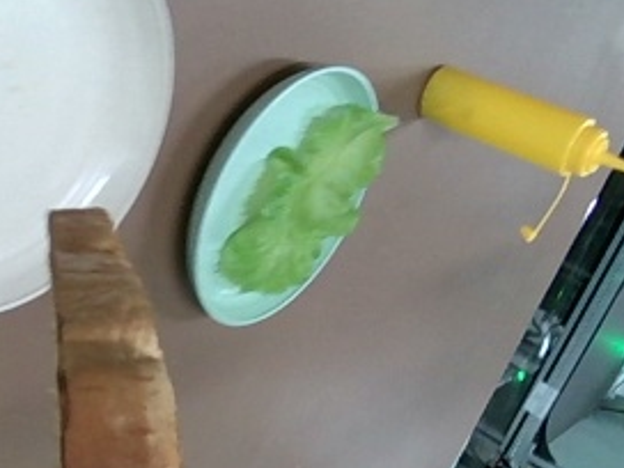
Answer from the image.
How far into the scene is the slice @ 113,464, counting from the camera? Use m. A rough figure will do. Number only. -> 0.12
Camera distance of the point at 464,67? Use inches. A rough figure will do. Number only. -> 35
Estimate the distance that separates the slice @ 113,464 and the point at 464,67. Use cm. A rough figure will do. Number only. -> 81
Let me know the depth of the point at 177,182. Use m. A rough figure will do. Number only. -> 0.59
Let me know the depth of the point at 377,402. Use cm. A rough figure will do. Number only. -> 115
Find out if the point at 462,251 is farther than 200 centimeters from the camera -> no
